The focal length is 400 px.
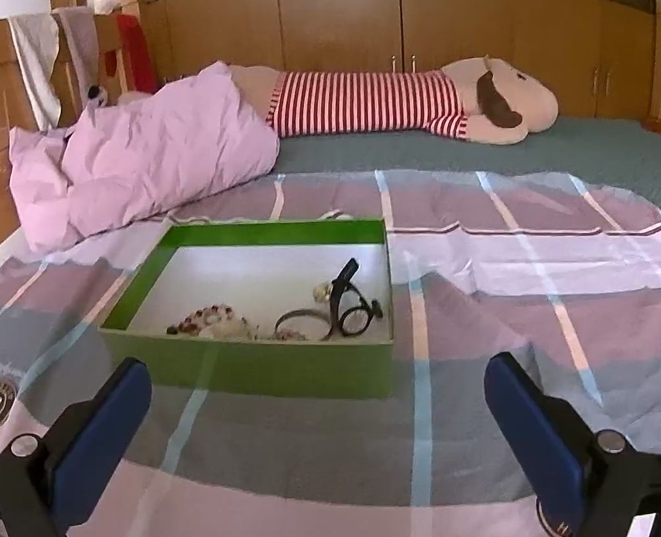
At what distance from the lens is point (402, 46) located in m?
1.12

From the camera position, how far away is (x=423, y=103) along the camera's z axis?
0.98 m

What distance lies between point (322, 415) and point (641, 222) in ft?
2.05

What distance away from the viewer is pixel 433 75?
102.3 centimetres

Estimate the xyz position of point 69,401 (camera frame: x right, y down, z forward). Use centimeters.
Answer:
(-26.9, 14.4, 33.9)

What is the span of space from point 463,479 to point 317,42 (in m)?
1.22

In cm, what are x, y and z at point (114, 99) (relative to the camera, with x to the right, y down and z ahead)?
(-63.5, -49.0, 98.5)

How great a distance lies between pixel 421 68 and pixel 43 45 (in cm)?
108.3

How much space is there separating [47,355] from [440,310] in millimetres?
453

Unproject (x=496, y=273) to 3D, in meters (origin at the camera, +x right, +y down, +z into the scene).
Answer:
(0.213, 0.008, 0.487)

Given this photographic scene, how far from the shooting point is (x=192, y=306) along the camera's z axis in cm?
46.6

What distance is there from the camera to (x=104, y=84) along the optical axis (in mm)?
908

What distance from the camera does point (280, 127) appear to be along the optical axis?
3.327 feet

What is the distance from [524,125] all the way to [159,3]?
1183mm

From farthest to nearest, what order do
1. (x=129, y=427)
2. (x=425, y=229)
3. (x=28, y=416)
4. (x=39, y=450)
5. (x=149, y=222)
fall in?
(x=149, y=222) → (x=425, y=229) → (x=28, y=416) → (x=129, y=427) → (x=39, y=450)

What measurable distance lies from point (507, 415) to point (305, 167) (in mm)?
795

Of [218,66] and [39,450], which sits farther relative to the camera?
[218,66]

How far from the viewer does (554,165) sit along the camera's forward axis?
2.608 feet

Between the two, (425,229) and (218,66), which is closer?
(425,229)

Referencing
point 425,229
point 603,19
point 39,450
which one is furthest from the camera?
point 603,19

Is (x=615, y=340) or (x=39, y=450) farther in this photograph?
(x=615, y=340)

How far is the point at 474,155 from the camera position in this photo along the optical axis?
2.813ft

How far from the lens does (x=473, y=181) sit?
71.1cm
